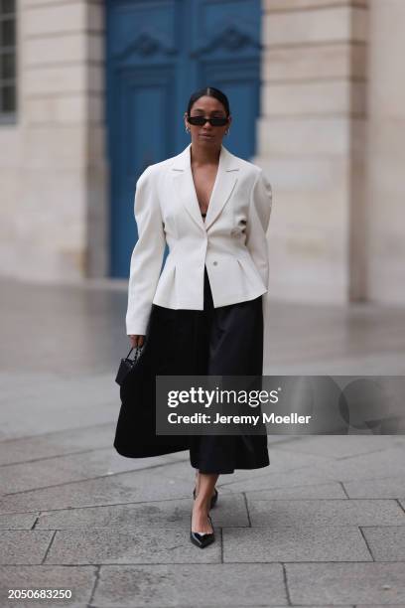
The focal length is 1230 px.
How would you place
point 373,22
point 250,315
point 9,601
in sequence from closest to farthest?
point 9,601
point 250,315
point 373,22

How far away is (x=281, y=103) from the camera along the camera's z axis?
13047 mm

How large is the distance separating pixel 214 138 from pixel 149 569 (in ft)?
5.66

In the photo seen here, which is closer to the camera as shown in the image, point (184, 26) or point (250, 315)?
point (250, 315)

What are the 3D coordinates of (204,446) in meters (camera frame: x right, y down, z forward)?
(0.01, 0.57, 4.94)

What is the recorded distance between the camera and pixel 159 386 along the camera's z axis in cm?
506

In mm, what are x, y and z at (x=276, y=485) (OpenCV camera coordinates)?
(347, 849, 5777)

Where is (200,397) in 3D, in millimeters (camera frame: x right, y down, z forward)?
(-10, 377, 4949)

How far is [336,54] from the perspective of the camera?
12.6 meters

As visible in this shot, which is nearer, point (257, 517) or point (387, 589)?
point (387, 589)

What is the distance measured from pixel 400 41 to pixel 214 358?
8353 millimetres

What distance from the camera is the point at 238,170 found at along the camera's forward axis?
16.5 feet

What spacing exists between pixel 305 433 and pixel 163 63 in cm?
849

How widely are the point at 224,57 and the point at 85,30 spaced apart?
2007 mm

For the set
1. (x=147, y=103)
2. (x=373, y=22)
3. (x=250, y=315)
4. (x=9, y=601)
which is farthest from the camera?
(x=147, y=103)

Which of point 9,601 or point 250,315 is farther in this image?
point 250,315

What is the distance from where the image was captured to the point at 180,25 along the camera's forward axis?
47.5ft

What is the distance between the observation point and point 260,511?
5.33 m

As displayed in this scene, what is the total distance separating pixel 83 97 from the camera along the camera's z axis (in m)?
15.1

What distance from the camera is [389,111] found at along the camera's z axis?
12.6 m

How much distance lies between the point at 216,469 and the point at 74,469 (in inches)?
53.1

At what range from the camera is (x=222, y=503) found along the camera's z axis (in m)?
5.46

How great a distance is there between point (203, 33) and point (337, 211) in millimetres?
2996
